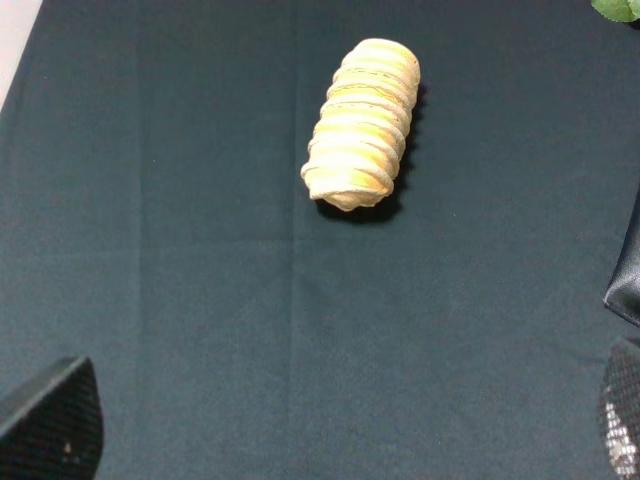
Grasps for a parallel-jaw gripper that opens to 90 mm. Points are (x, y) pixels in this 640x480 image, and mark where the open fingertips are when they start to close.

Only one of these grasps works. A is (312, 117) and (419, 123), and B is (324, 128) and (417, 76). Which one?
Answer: A

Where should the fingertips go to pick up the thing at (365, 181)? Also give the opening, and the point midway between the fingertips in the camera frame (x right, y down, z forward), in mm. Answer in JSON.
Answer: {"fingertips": [[304, 123], [422, 147]], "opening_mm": 85, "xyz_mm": [31, -71, 430]}

